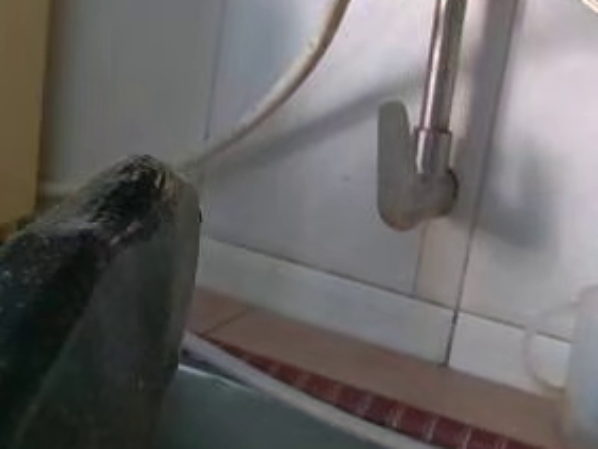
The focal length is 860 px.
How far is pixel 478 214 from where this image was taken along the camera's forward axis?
1.654 feet

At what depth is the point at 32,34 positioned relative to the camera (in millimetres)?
579

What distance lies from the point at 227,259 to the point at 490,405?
203 millimetres

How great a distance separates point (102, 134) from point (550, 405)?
1.152 feet

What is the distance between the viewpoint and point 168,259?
0.294 feet

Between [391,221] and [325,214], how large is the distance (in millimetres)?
101

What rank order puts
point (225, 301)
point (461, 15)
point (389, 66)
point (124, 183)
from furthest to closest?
1. point (225, 301)
2. point (389, 66)
3. point (461, 15)
4. point (124, 183)

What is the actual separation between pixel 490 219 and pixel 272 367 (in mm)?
154

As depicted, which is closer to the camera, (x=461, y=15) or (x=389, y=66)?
(x=461, y=15)

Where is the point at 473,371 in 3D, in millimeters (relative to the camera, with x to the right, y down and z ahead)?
(107, 90, 520)

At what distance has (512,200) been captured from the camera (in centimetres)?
49.3

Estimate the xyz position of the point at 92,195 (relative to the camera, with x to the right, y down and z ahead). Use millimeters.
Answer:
(-20, -3, 86)

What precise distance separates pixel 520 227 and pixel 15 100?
0.336m

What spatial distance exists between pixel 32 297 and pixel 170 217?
24 millimetres

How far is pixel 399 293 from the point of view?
536mm

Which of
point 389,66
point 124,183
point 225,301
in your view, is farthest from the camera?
point 225,301

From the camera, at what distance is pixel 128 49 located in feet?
1.950

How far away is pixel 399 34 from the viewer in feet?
1.654

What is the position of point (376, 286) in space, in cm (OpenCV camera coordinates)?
(5.0, 3.9, 54.3)

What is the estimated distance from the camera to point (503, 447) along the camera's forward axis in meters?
0.443

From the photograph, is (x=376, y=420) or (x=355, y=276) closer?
(x=376, y=420)

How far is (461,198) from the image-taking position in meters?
0.507

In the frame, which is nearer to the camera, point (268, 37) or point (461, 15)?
point (461, 15)
